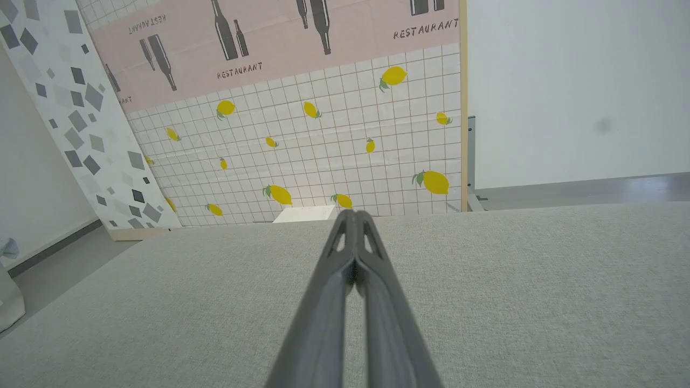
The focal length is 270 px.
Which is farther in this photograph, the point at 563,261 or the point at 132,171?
the point at 132,171

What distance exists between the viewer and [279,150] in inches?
37.44

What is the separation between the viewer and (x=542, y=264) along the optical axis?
274 mm

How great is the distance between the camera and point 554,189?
966 mm

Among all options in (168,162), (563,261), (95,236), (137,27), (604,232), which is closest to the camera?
(563,261)

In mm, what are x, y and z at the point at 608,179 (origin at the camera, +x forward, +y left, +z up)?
(908, -926, 48)

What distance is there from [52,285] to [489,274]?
1.752 m

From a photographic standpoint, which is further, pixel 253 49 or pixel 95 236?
pixel 95 236

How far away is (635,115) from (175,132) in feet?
5.216

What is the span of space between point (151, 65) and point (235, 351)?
1056 mm

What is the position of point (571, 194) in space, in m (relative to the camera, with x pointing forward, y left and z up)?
(0.958, -0.826, -0.005)

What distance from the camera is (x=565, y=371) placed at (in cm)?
18.0

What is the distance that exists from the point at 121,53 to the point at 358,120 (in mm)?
883

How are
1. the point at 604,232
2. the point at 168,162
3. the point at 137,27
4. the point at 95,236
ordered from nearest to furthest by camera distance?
the point at 604,232, the point at 137,27, the point at 168,162, the point at 95,236

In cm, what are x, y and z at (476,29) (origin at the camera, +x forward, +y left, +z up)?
(81.2, -40.4, 50.5)

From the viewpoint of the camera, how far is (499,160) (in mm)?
965

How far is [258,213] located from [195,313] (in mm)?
819

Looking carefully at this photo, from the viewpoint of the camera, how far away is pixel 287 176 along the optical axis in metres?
0.990

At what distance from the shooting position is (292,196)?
3.362ft

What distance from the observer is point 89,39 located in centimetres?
91.1

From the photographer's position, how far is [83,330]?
31.8cm

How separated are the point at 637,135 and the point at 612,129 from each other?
8.6 centimetres
